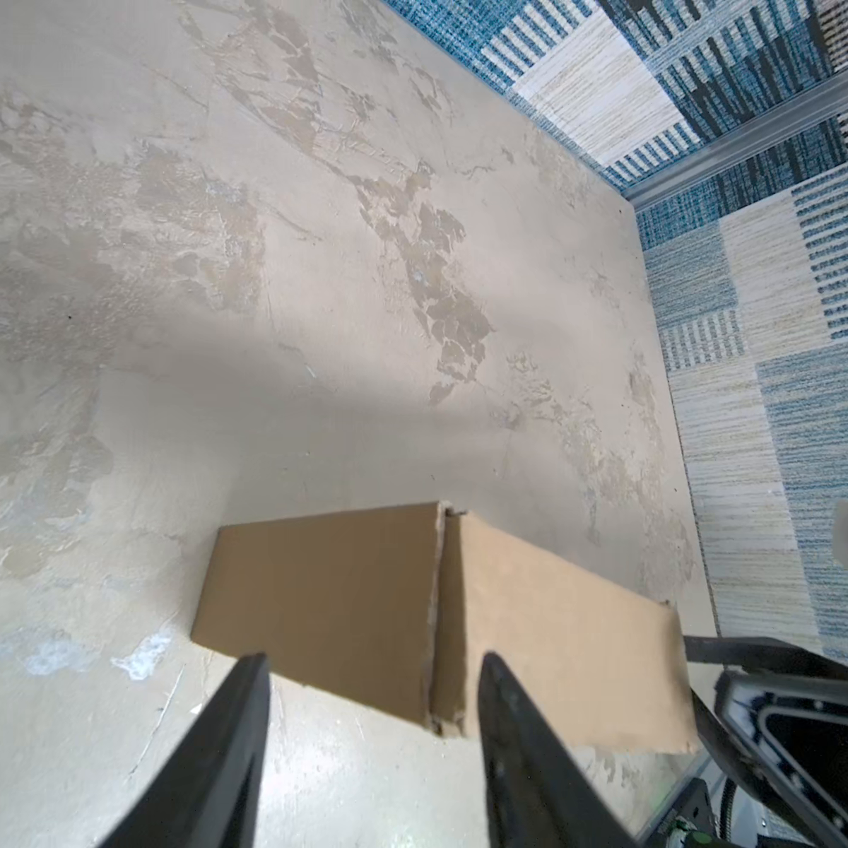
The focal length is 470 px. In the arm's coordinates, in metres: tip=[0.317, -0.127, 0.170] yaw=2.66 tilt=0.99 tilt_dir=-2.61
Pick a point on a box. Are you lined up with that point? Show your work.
Box: at (376, 598)
Going straight down, the gripper lands at: (140, 628)
Gap right in the image ~ 0.024 m
Gap up in the image ~ 0.014 m
Image right, in the arm's axes = (cos(yaw), sin(yaw)) = (cos(2.66), sin(2.66)) = (-0.886, 0.463)
Image up, in the arm's axes = (-sin(yaw), cos(yaw)) = (-0.463, -0.886)
Move = gap right * image right + gap up * image up = 0.024 * (-0.886, 0.463) + 0.014 * (-0.463, -0.886) = (-0.028, -0.001) m
Target = tip + move = (0.317, -0.127) + (-0.028, -0.001) = (0.289, -0.128) m
Distance to move = sqrt((-0.028)**2 + (-0.001)**2) = 0.028 m
Lined up (within 0.02 m)? 0.028 >= 0.02, so no
